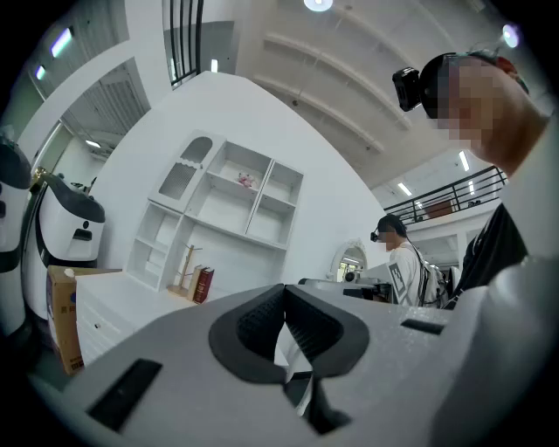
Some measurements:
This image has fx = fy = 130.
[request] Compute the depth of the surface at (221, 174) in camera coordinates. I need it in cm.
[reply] Its depth is about 105.5 centimetres.
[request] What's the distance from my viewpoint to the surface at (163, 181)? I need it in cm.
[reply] It's about 67.1 centimetres away.
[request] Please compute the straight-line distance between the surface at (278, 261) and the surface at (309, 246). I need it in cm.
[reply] About 38.0 centimetres apart.
